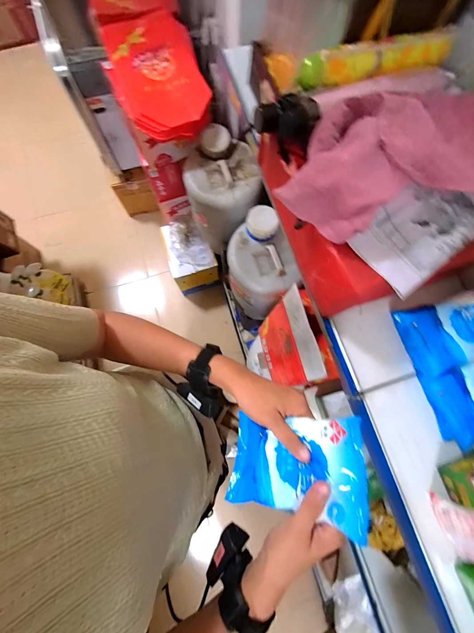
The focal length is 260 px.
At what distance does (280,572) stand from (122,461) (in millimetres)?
214

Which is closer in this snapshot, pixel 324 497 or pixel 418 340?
pixel 324 497

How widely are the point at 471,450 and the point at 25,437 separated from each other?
0.60 m

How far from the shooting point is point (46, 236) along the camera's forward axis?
1612mm

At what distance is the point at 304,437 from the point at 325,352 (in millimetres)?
374

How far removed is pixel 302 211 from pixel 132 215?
1590 millimetres

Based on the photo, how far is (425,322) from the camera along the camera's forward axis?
0.45 meters

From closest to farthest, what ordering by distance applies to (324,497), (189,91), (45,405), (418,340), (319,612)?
(45,405), (324,497), (418,340), (189,91), (319,612)

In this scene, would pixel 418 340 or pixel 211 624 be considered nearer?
pixel 211 624

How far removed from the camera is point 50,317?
293mm

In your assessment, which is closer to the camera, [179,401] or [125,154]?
[179,401]

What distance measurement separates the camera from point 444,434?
1.487 ft

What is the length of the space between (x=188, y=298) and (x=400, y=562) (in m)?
1.37

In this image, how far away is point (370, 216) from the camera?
1.093 ft

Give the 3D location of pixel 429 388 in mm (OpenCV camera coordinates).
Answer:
(337, 126, 459)

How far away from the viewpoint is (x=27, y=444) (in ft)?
0.62

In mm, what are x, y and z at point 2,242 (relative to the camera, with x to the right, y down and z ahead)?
(-1056, -331, 1185)

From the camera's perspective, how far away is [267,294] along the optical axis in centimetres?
81.2

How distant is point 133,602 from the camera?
0.21m

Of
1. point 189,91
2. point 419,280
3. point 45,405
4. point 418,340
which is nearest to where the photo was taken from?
point 45,405

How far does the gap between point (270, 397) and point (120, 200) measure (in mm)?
1649

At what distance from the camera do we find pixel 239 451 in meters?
0.36

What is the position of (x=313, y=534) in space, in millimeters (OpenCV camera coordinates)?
(81, 231, 278)
